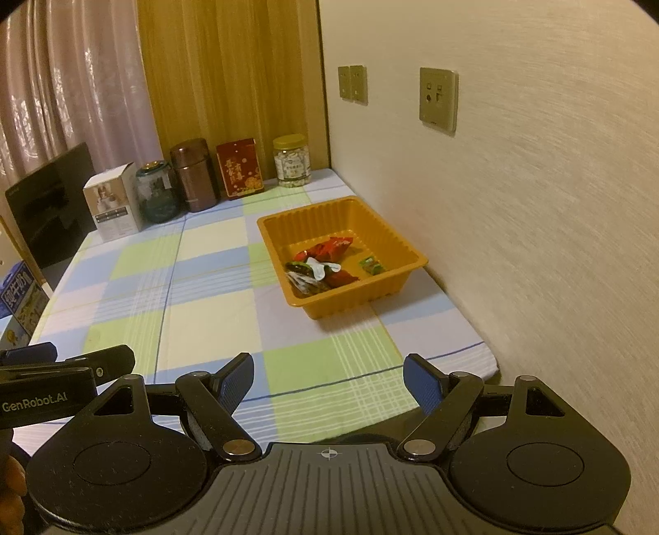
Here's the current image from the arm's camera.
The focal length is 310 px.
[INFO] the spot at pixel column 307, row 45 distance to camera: 68.6 centimetres.
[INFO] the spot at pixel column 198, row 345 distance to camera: 43.6 centimetres.
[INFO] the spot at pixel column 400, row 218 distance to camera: 58.1 centimetres.
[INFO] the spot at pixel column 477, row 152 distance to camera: 32.1 centimetres.
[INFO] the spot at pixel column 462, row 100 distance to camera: 30.9 centimetres.
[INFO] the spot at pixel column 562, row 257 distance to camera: 23.9 centimetres.
